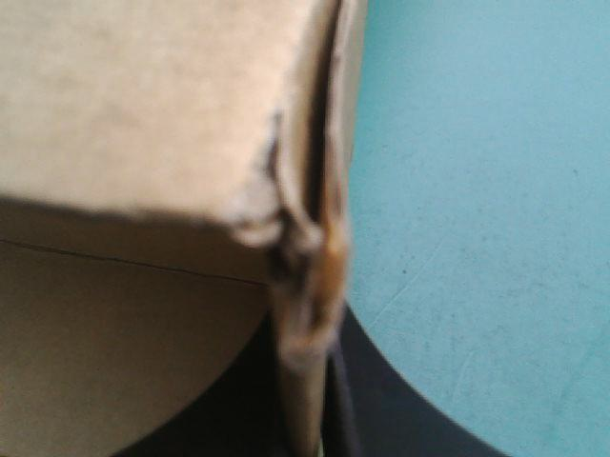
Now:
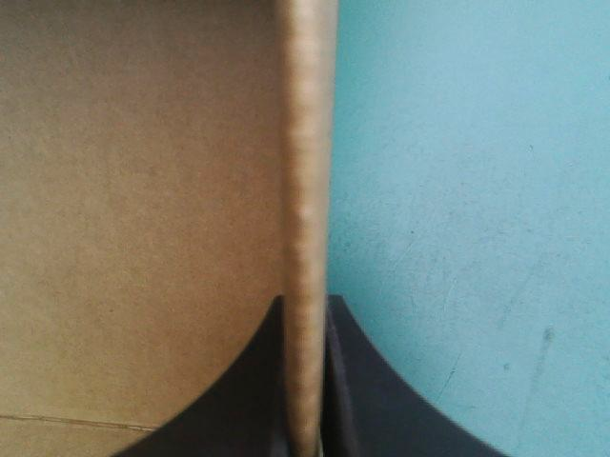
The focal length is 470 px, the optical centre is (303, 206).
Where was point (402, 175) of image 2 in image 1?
[393, 191]
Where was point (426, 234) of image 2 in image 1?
[426, 277]
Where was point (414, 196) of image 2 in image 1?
[409, 221]
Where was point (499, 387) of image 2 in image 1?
out of view
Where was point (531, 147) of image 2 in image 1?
[575, 172]
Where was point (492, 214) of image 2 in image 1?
[525, 257]
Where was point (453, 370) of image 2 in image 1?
out of view
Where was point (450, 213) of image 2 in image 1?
[462, 250]
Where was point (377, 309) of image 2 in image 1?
hidden
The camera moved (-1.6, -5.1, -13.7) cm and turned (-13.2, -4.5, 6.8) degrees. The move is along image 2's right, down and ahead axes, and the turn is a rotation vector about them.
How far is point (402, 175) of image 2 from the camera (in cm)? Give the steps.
In image 1: (393, 191)
Lens distortion: small
With the camera's turn undone = (393, 191) rotated by (13.2, 4.5, -6.8) degrees = (427, 65)
Disparity in y = 65 - 175 = -110 px
Pixels from centre = 65 - 206 = -141 px
Depth = (focal length * move down - pixels from centre * move ahead) / disparity = (470 * (-5.1) - (-141) * (-13.7)) / (-110) = (-2397 - 1931.7) / (-110) = -4328.7 / (-110) = 39.4 cm
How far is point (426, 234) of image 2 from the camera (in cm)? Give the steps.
In image 1: (426, 277)
Lens distortion: small
With the camera's turn undone = (426, 277) rotated by (13.2, 4.5, -6.8) degrees = (467, 151)
Disparity in y = 151 - 234 = -83 px
Pixels from centre = 151 - 206 = -55 px
Depth = (focal length * move down - pixels from centre * move ahead) / disparity = (470 * (-5.1) - (-55) * (-13.7)) / (-83) = (-2397 - 753.5) / (-83) = -3150.5 / (-83) = 38.0 cm
